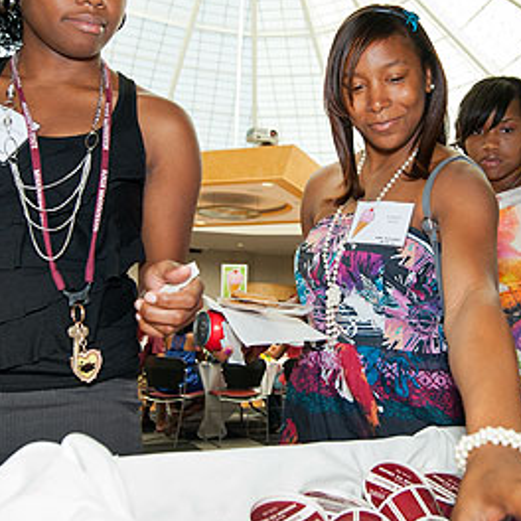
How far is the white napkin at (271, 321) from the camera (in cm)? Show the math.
Opposite edges: (204, 310), (315, 328)
Physical size ≈ 21.8 cm
Size in pixels = √((315 - 204)² + (328 - 310)²) = 112 px
Focal length ≈ 640 px
Distance = focal length · physical size / size in pixels = 640 · 21.8 / 112 = 124.6 cm
